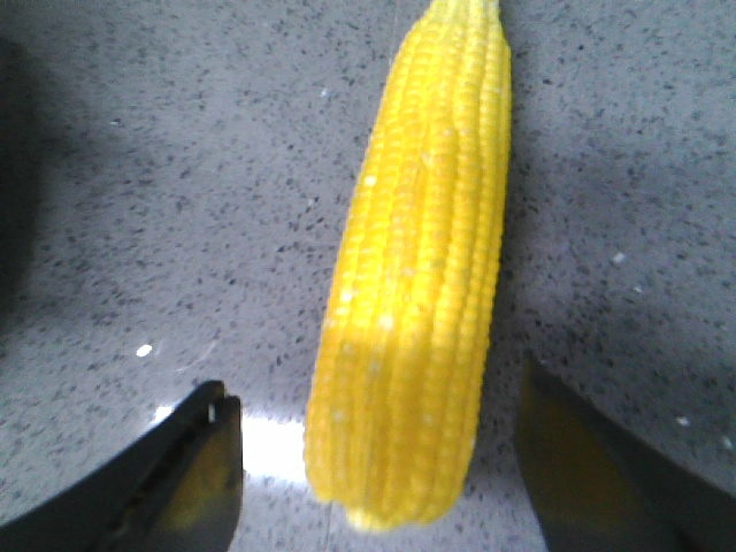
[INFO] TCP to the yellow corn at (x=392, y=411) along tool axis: 3.6 cm.
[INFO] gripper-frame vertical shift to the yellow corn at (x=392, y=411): Down: 2.3 cm.
